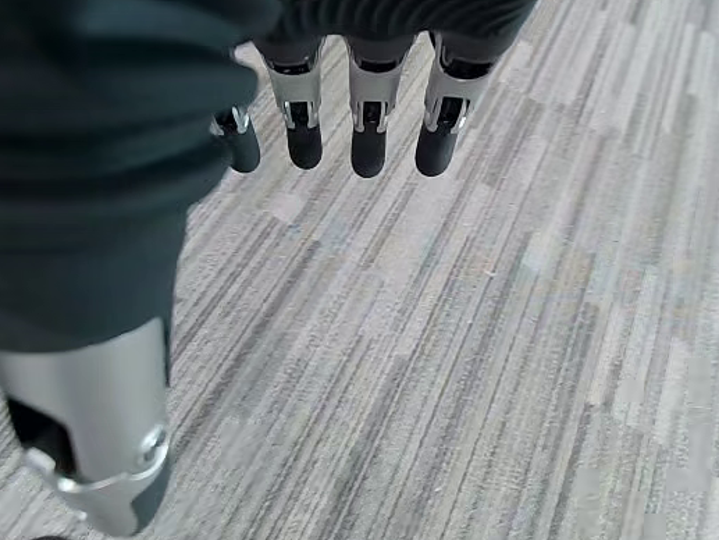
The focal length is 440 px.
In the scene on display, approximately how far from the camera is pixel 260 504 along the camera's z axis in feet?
1.498

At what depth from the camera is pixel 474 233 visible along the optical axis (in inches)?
25.21

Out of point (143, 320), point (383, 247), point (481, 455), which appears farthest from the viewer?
point (383, 247)

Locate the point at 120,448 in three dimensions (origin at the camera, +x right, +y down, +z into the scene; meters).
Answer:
(-0.033, 0.025, 0.058)

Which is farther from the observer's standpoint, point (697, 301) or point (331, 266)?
point (697, 301)

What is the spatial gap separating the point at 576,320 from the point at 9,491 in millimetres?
685

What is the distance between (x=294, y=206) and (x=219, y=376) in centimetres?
24.6

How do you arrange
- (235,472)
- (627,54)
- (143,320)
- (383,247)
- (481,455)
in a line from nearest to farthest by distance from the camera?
1. (143,320)
2. (235,472)
3. (481,455)
4. (383,247)
5. (627,54)

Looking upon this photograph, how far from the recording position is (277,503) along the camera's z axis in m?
0.460

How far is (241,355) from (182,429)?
99 millimetres

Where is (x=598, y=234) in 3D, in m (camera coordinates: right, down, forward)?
(0.355, -0.053, 0.678)

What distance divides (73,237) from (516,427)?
22.61 inches

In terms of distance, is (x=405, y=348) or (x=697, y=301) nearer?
(x=405, y=348)

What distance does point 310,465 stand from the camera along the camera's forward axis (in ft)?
1.575

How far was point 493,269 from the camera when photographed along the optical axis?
0.621 metres

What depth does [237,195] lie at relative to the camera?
23.35 inches

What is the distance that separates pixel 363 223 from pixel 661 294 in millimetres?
438

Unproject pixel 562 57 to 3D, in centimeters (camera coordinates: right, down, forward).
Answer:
(36.6, -38.4, 81.8)

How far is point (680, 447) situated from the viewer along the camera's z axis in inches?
22.38

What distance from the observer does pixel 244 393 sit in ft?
1.622

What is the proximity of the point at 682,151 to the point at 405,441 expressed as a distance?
0.690 metres

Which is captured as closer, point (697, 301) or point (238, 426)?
point (238, 426)

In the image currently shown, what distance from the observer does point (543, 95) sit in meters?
0.774
